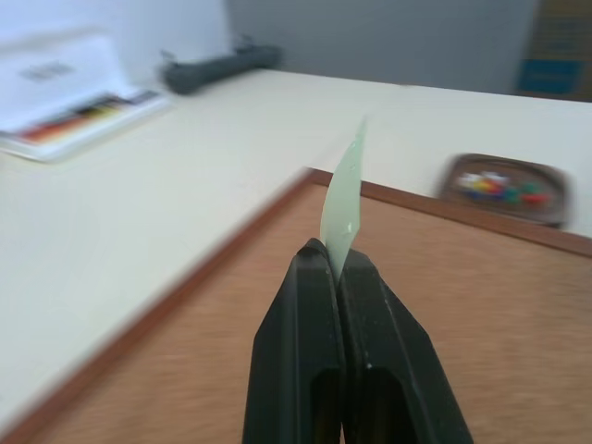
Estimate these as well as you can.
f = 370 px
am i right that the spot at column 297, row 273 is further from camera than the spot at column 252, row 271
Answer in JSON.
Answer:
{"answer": false}
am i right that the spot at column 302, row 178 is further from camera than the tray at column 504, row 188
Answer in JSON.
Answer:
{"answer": true}
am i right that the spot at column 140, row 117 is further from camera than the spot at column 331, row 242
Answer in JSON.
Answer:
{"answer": true}
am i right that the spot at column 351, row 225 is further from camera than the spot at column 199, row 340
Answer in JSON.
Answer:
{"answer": false}
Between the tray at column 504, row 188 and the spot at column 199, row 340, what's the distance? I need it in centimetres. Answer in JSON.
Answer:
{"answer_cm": 25.4}
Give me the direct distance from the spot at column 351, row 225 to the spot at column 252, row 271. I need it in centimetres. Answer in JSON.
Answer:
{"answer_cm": 17.9}
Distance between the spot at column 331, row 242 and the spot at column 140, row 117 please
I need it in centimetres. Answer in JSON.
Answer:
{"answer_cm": 55.9}
